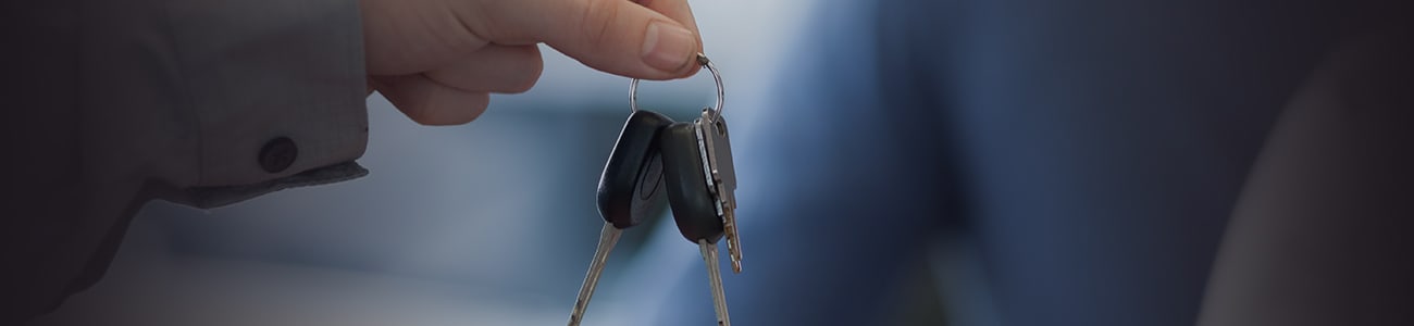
Looking through the camera, the key ring at (705, 65) is about 22 in away.
The camera sees the key fob at (689, 184) at a depth of 20 in.
